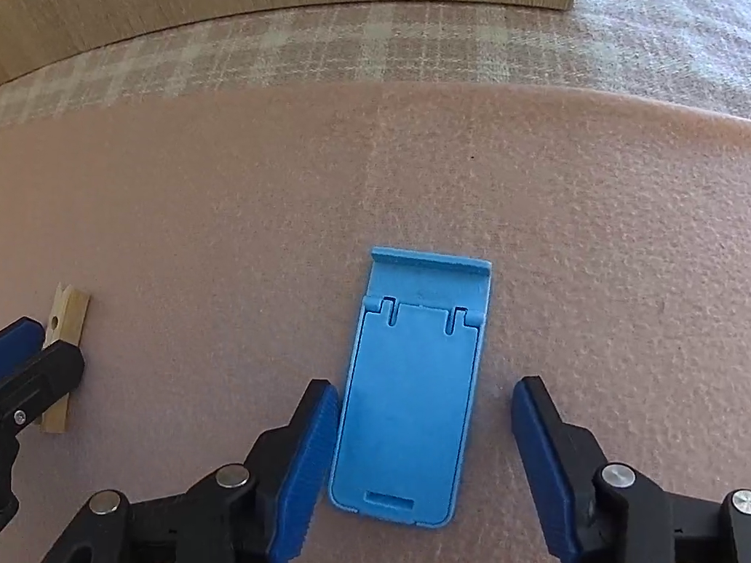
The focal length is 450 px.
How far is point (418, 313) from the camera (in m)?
0.128
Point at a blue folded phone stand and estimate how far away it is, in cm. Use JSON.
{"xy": [415, 389], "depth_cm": 12.2}
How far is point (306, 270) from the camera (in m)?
0.140
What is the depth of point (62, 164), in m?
0.170
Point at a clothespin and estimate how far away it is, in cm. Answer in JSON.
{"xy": [66, 323], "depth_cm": 13.3}
